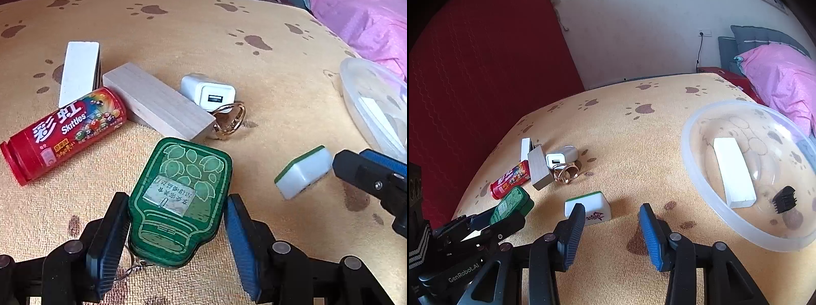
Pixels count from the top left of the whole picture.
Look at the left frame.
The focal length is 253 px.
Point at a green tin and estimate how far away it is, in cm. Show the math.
Pixel: (181, 204)
Endpoints: (132, 192), (220, 215)
Span in the image = sqrt((220 - 132)^2 + (215 - 192)^2) = 91 px
True span ≈ 4.1 cm
Depth = focal length * true span / span in the image = 253 * 4.1 / 91 = 11.4 cm
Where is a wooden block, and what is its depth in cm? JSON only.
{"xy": [159, 105], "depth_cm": 17.1}
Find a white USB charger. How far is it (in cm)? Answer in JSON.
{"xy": [207, 93], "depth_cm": 17.9}
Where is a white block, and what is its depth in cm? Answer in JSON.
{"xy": [79, 73], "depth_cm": 19.5}
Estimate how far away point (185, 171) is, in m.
0.122
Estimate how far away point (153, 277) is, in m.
0.121
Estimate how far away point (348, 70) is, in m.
0.249
